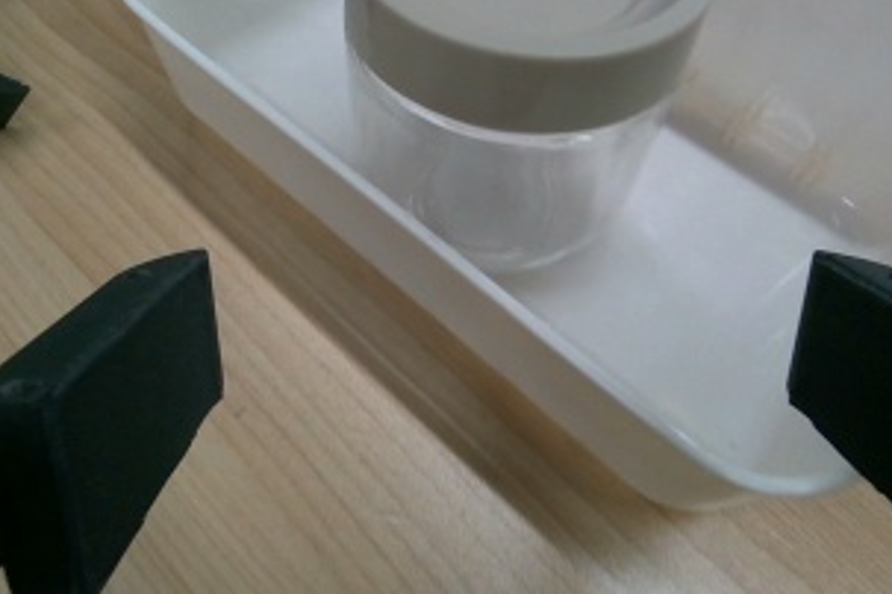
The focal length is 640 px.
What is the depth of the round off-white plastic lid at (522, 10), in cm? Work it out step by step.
Real size ≈ 7.0 cm
Edge pixels: (348, 10), (705, 10)
Apparent size = 705 − 348 = 357 px
Depth = focal length × real size / apparent size = 640 × 7.0 / 357 = 12.5 cm
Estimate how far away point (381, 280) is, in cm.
19.0
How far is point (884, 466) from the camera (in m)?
0.077
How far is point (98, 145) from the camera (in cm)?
21.4
